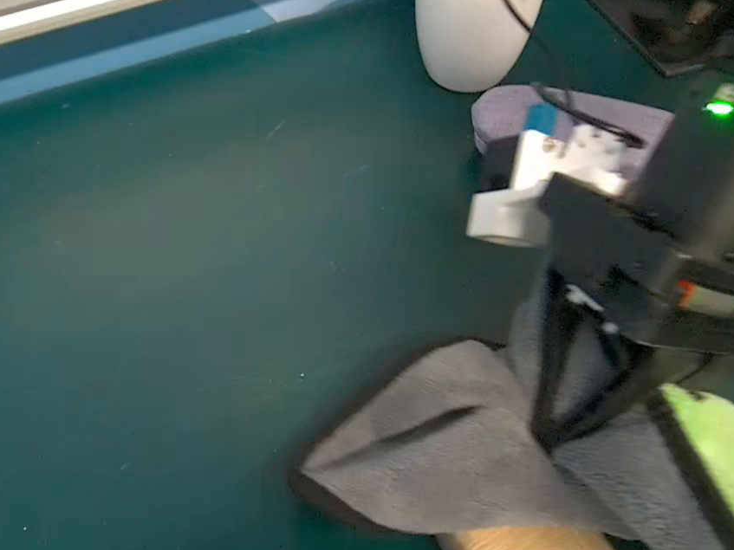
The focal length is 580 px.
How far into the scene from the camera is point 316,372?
1.038 feet

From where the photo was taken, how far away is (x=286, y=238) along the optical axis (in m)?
0.370

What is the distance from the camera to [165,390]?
1.015 feet

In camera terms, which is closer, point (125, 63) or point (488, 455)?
point (488, 455)

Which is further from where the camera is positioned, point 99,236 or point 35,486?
point 99,236

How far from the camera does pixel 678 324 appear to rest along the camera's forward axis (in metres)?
0.183

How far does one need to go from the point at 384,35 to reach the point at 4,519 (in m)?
0.417

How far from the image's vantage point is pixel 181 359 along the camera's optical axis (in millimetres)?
320

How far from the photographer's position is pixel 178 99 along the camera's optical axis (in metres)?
0.448

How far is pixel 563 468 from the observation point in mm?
229

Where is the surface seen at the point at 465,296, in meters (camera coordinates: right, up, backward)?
(0.057, -0.013, -0.347)

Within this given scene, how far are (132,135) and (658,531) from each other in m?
0.395

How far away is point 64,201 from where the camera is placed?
38.7cm

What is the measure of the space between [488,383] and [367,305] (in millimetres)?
102

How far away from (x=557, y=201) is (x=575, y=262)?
2.1 centimetres

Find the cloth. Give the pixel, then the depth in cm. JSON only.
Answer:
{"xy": [456, 452], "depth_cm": 24.9}

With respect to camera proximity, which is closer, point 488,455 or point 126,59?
point 488,455

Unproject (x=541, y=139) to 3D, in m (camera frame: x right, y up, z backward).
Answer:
(0.071, 0.051, -0.249)
